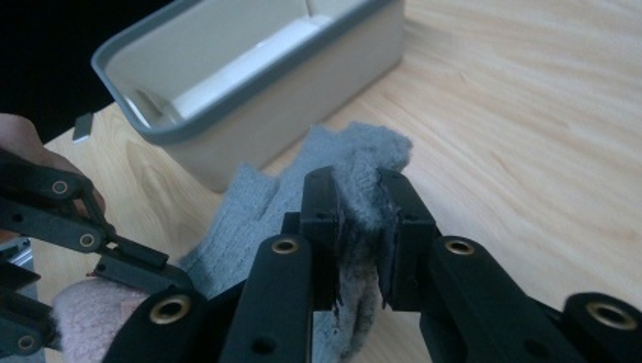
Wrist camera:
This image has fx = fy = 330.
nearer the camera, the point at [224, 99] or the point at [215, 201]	The point at [224, 99].
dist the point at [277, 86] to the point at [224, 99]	4.4 cm.
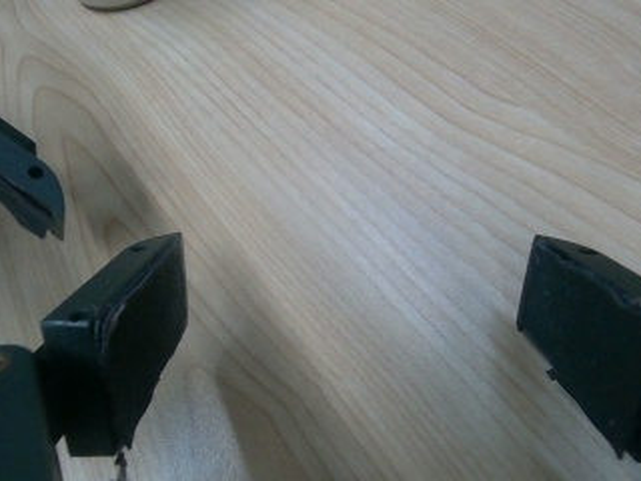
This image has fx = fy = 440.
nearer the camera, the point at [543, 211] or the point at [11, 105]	The point at [543, 211].
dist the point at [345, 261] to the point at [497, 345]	4.4 cm.
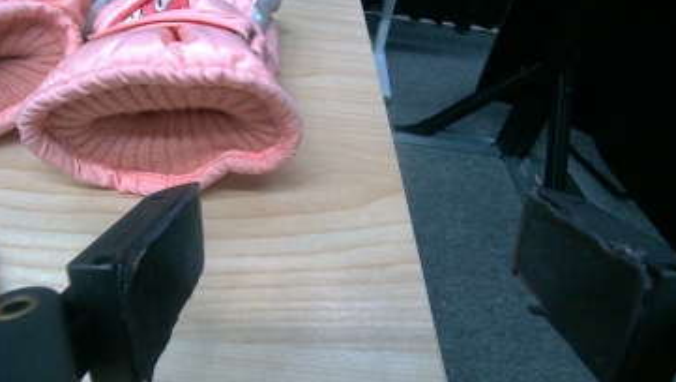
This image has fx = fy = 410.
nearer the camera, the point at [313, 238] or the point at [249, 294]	The point at [249, 294].
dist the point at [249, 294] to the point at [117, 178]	7.2 cm.
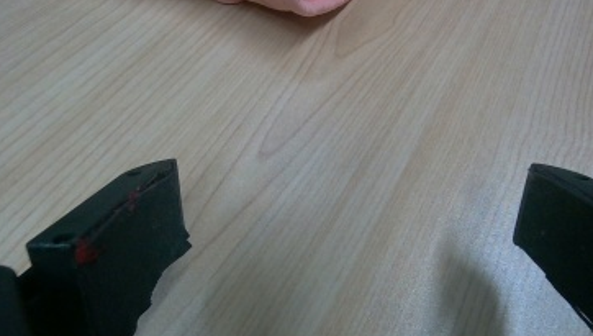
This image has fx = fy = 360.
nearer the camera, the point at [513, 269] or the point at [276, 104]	The point at [513, 269].
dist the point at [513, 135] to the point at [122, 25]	18.4 cm.
